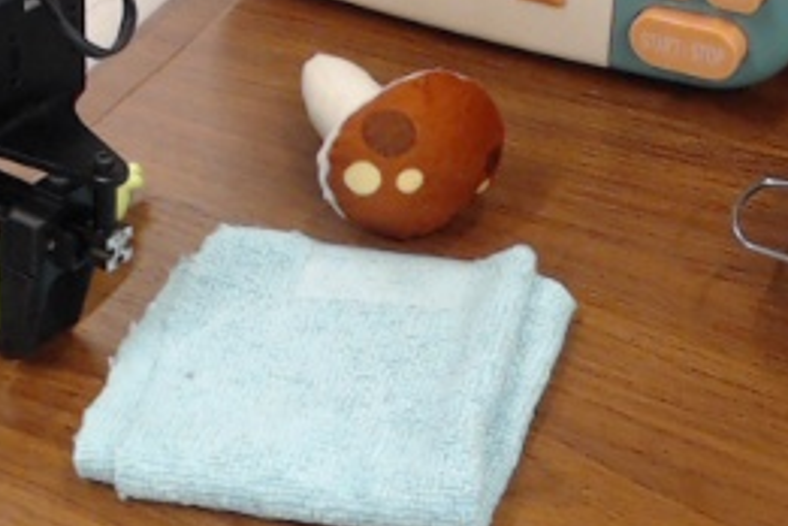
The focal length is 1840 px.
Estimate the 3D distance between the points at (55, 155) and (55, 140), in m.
0.008
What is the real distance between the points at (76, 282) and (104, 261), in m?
0.033
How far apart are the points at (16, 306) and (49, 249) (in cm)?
2.3
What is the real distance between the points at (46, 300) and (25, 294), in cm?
0.6
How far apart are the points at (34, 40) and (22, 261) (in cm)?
5.7
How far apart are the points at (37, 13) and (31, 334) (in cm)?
8.5
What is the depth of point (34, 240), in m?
0.478
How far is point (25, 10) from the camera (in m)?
0.472
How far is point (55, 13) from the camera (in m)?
0.483
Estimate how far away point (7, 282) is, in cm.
49.2
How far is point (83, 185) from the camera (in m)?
0.485
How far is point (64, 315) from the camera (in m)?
0.518
